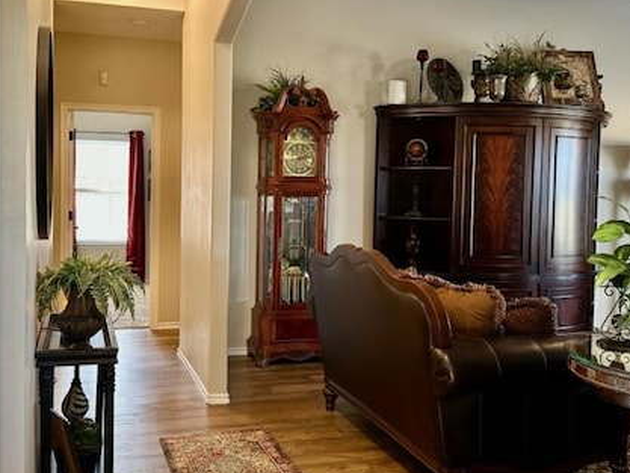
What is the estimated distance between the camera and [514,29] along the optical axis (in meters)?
5.91

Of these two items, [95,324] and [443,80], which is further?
[443,80]

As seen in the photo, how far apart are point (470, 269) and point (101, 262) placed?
3300 mm

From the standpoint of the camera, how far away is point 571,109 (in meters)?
5.31

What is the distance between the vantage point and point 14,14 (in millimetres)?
1768

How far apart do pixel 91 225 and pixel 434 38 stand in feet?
19.5

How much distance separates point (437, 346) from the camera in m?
2.78

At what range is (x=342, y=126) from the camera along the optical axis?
18.0ft

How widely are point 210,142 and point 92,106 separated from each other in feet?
7.23

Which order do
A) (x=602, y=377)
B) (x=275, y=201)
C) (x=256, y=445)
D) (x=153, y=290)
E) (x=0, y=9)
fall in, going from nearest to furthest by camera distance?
(x=0, y=9)
(x=602, y=377)
(x=256, y=445)
(x=275, y=201)
(x=153, y=290)

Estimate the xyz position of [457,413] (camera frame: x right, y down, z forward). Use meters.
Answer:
(0.59, 0.74, 2.84)

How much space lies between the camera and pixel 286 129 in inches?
195

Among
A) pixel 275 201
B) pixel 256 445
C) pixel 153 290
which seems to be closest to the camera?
pixel 256 445

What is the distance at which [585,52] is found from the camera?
587cm

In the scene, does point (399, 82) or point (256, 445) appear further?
point (399, 82)

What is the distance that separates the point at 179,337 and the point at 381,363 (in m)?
2.98

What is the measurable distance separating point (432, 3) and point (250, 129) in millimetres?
1957

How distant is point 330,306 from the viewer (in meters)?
3.89

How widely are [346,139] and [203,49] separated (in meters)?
1.59

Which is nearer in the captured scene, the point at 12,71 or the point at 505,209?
the point at 12,71

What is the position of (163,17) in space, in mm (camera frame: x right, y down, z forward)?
(-1227, -1780, 5135)

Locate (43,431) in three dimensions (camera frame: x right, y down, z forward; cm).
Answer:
(-107, 77, 250)

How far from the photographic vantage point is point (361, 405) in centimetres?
367
